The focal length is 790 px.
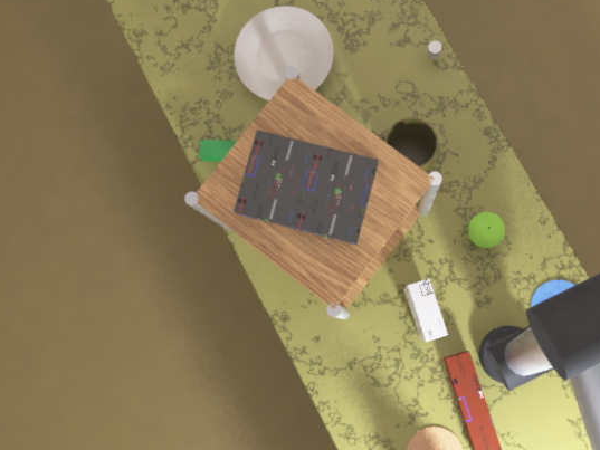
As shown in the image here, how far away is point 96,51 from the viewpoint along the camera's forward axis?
2.231m

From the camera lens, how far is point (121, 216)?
2.162m

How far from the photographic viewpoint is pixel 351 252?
3.673 ft

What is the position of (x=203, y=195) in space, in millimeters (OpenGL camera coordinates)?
(-139, 42, -1152)

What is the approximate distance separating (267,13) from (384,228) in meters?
0.576

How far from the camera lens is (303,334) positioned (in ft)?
4.664

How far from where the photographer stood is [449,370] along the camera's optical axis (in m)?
1.347

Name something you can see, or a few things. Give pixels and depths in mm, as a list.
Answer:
- box (425, 310): 1244 mm
- plate (282, 48): 1490 mm
- block (215, 150): 1441 mm

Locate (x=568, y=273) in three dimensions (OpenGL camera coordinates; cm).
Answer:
(47.3, -8.5, -138.9)

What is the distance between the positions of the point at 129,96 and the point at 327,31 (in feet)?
2.968

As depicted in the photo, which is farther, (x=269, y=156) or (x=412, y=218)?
(x=412, y=218)

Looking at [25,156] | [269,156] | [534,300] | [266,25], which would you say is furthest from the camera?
[25,156]

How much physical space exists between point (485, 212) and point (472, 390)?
30.5 centimetres

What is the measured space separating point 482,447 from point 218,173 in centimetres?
63.9

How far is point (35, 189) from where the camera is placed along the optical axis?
2197 mm

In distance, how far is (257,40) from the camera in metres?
1.494

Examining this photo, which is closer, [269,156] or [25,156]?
[269,156]

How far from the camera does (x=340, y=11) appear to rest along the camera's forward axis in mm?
1493
